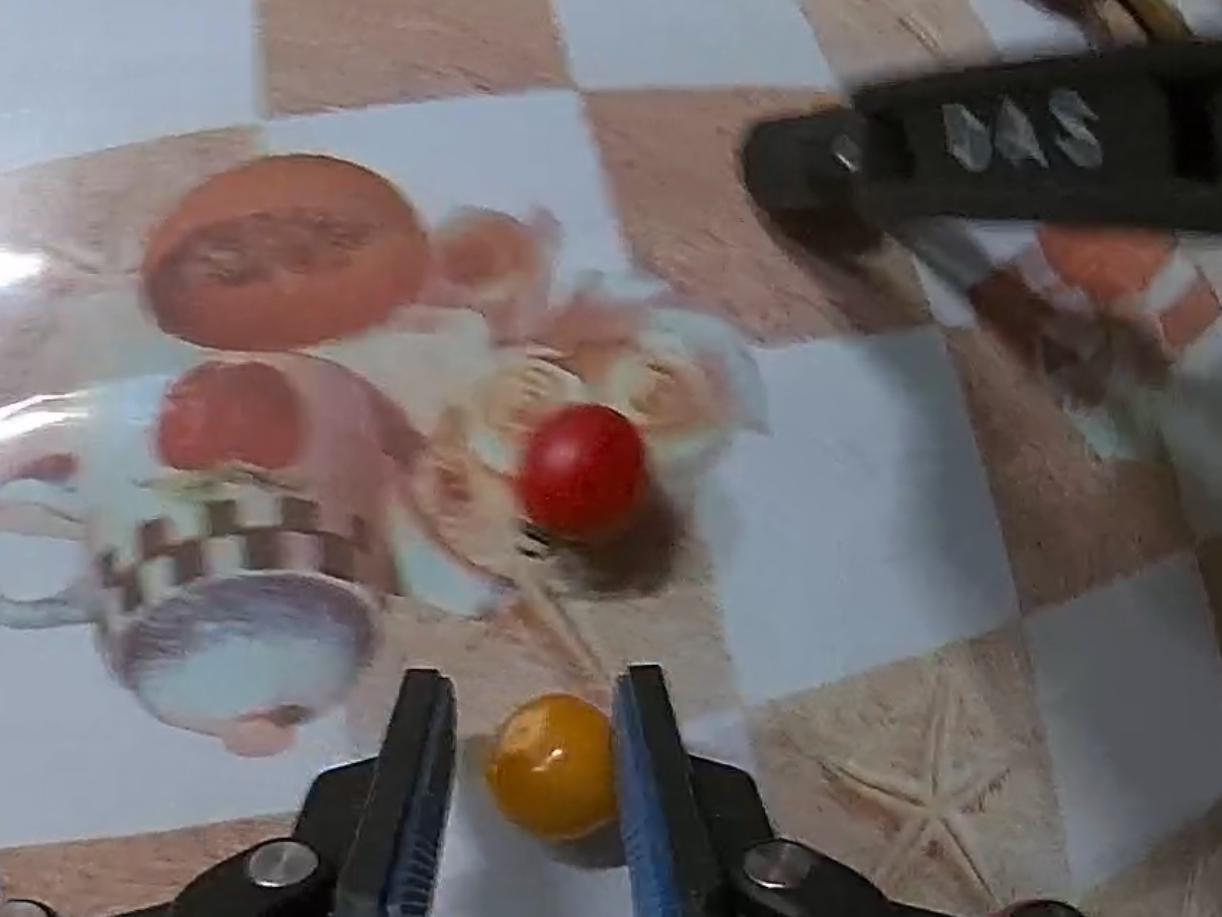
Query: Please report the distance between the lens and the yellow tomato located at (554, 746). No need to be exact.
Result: around 12 cm
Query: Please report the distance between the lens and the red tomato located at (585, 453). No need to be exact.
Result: around 13 cm
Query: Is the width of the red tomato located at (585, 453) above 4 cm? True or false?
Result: false
